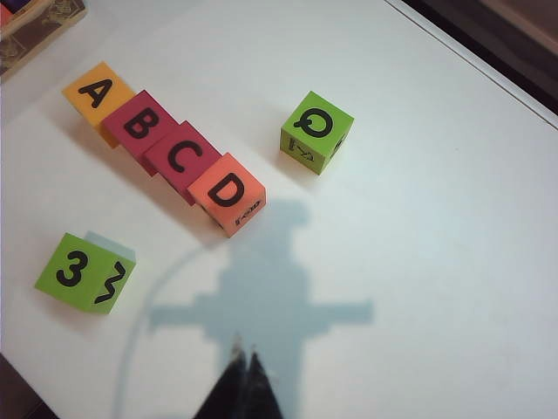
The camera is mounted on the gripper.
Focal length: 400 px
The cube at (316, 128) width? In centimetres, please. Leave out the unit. 5.5
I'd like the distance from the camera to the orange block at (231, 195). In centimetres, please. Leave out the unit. 35.5
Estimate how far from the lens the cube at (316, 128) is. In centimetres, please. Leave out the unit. 37.6
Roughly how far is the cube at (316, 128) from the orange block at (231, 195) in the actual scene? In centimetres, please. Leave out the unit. 10.4
